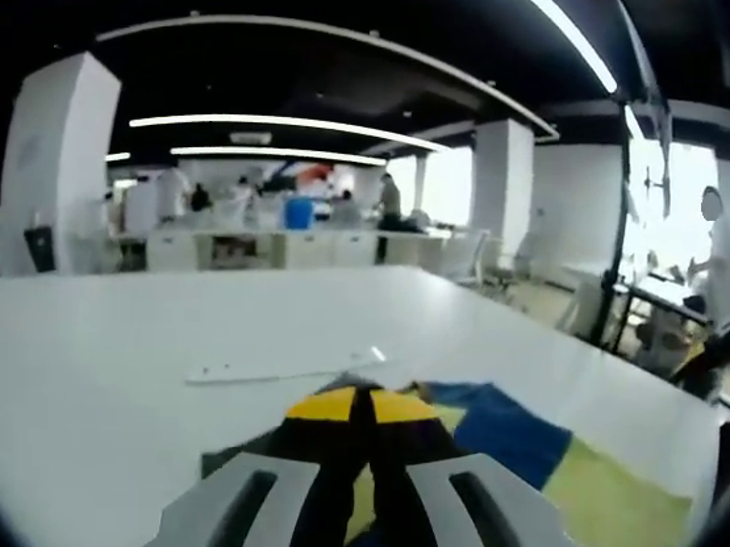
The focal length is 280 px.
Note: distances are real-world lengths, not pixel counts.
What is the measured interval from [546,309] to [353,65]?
376.7cm

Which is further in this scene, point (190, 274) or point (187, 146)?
point (187, 146)

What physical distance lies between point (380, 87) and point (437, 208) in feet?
9.27

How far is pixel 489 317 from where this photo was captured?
0.63 metres

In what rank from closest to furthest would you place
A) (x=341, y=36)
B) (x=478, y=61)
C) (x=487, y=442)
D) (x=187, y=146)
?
(x=487, y=442) < (x=341, y=36) < (x=478, y=61) < (x=187, y=146)

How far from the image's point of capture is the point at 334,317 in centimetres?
57.3

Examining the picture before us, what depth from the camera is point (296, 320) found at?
0.54 m

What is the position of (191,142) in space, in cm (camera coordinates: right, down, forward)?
(-383.9, -290.7, 483.3)

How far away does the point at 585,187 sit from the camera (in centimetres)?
328.5

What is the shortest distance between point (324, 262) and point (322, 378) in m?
2.00

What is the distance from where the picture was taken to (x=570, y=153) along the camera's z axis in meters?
3.45

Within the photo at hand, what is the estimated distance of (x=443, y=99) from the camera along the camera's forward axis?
11.229ft

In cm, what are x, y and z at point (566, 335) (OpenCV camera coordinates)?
(46.7, 14.5, 51.4)

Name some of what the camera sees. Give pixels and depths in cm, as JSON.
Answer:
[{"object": "thin white strip", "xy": [283, 368], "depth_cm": 37.0}]

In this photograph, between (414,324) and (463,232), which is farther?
(463,232)

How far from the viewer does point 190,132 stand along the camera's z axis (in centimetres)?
453.9

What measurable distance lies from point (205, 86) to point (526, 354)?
444.6cm

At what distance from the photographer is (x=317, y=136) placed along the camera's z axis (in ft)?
18.49
